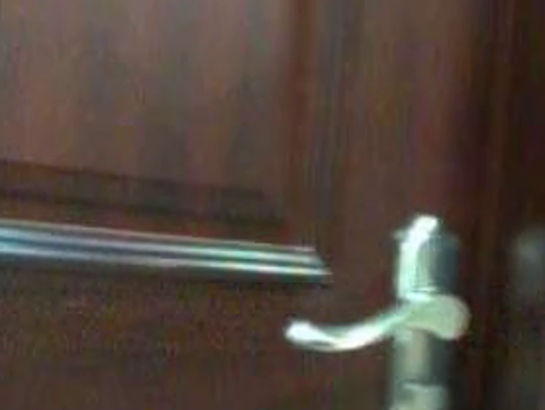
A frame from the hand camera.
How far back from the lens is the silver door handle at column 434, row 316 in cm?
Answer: 45.6 centimetres
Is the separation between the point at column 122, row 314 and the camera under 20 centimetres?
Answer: No
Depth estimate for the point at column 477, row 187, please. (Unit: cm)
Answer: 49.4 centimetres
